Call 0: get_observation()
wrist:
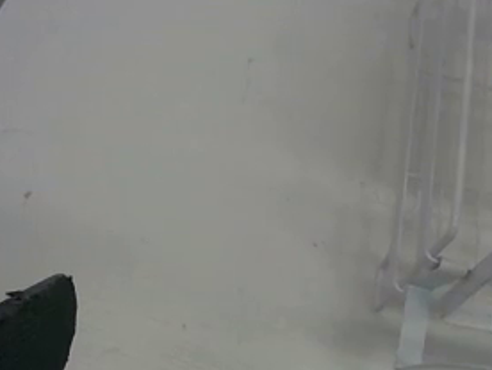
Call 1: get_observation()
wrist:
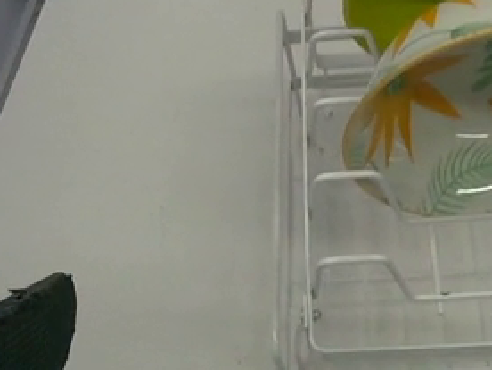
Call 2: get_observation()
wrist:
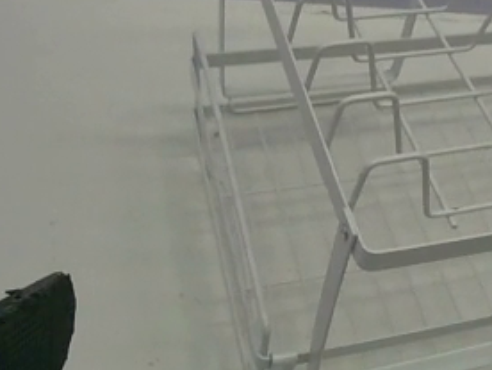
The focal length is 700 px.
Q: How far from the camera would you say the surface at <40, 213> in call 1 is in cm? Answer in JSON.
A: {"value_cm": 61.4}
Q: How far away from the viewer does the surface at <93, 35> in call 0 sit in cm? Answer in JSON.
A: {"value_cm": 51.9}
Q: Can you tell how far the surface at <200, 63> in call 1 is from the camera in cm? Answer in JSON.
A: {"value_cm": 66.6}
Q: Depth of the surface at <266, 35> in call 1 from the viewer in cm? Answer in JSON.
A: {"value_cm": 66.9}
